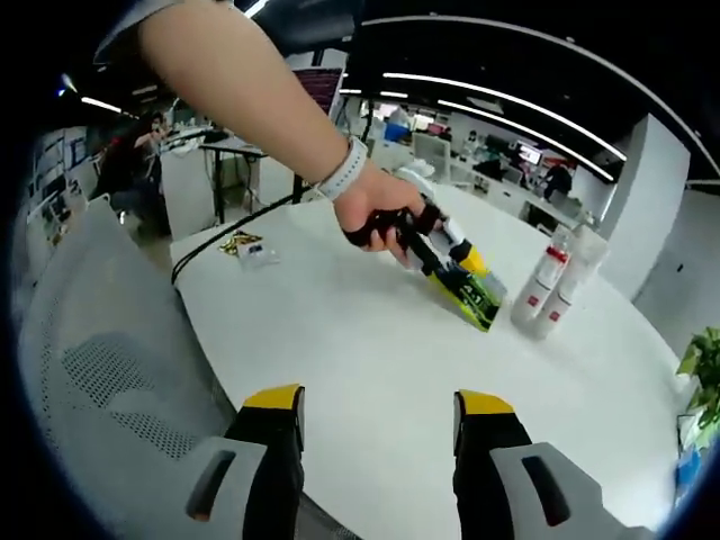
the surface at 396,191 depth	248 mm
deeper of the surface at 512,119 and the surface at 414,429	the surface at 512,119
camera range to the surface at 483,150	4310 mm
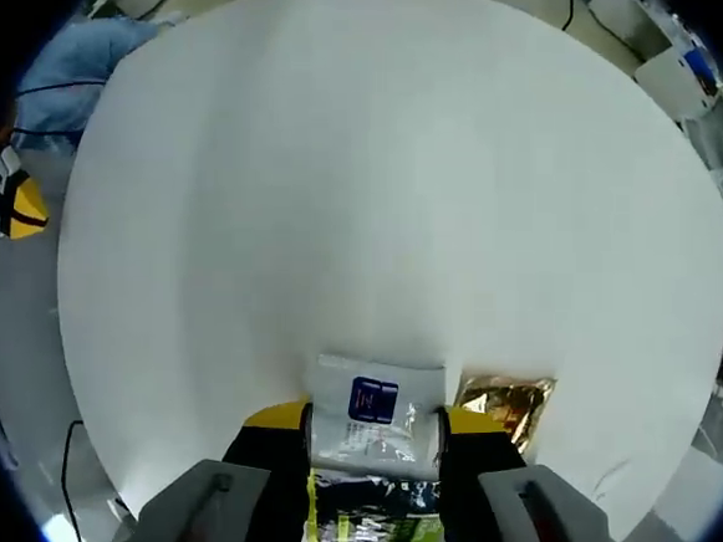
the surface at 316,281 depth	120 mm
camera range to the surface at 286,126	121 mm
